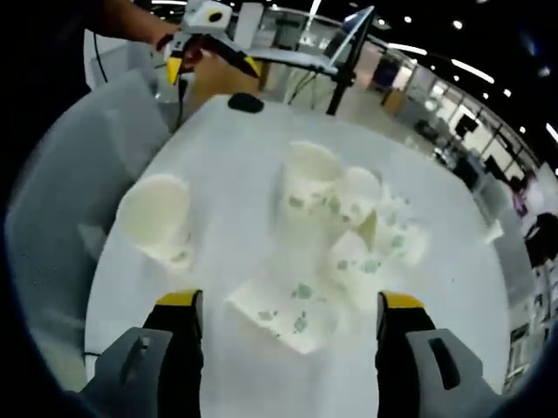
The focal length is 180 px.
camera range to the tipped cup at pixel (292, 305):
12.8 centimeters
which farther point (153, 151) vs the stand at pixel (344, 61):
The stand at pixel (344, 61)
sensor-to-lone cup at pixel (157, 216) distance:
11.9 centimeters
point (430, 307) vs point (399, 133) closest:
Point (430, 307)
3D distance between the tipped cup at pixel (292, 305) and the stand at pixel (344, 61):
71.2 centimeters
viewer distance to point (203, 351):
12.7 centimeters
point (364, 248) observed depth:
17.4 centimeters
